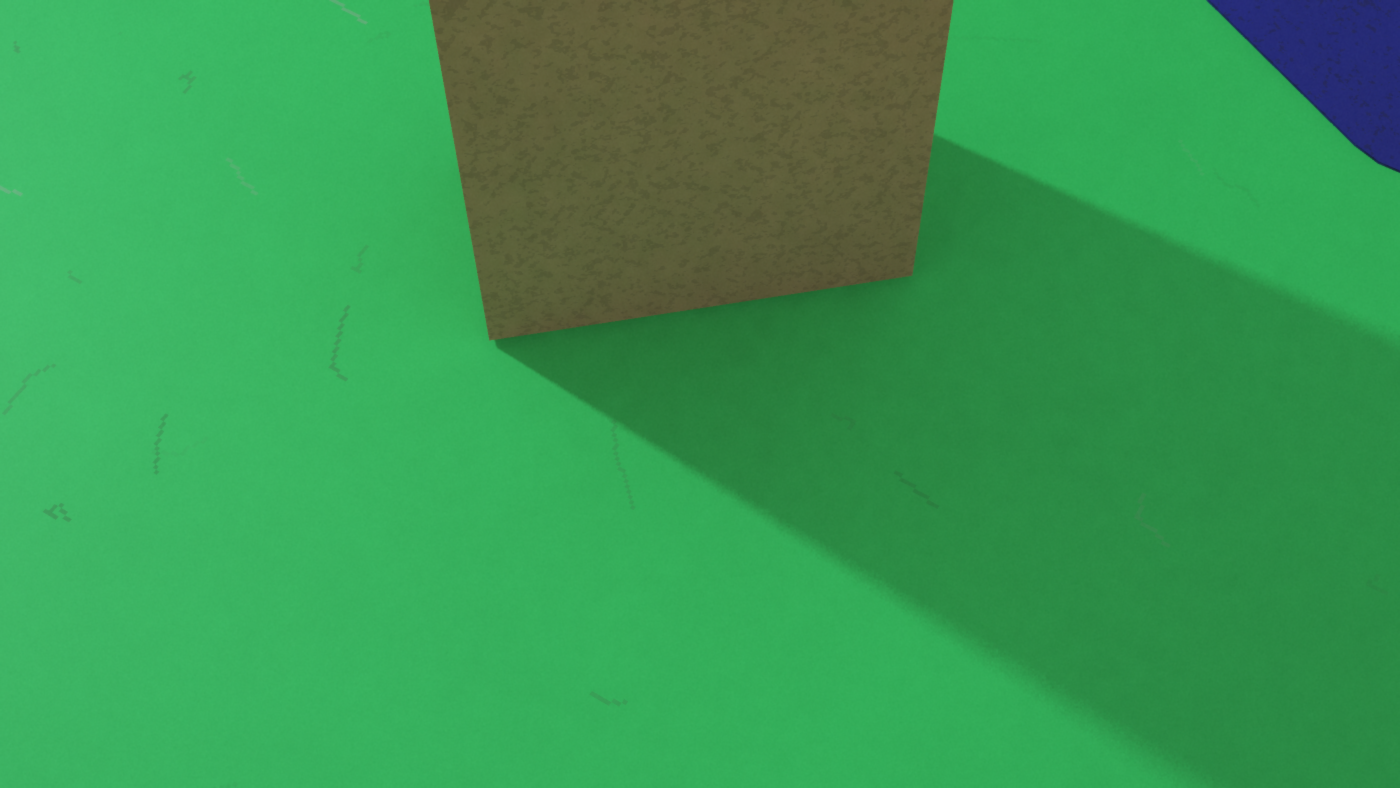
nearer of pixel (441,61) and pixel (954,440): pixel (441,61)
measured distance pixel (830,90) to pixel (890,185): 2.8 centimetres
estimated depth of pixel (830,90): 28.9 centimetres
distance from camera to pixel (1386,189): 34.6 centimetres
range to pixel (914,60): 28.7 centimetres
